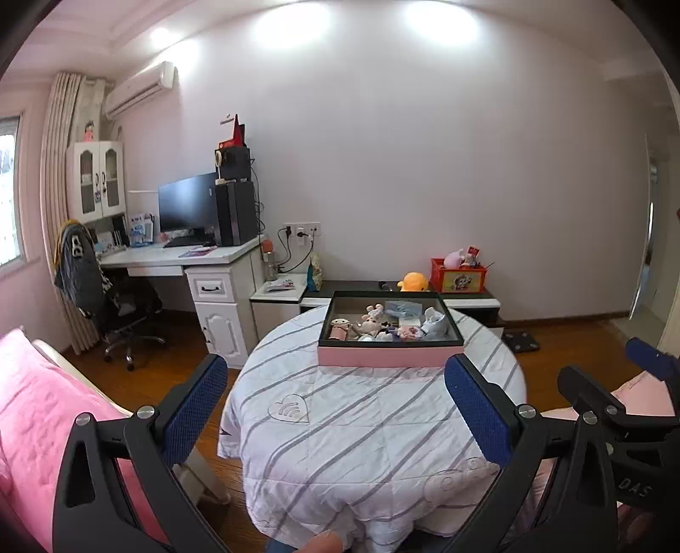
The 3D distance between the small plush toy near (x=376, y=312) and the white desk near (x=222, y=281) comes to 98cm.
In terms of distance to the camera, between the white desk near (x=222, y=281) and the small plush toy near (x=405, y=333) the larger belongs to the white desk.
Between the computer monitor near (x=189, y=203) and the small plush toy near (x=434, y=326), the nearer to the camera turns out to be the small plush toy.
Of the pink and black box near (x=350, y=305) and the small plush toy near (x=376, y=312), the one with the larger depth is the pink and black box.
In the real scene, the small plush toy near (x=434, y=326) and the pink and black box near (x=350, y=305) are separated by 24cm, point to point.
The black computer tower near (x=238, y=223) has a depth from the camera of 140cm.
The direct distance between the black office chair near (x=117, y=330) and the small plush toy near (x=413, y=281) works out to 196cm.
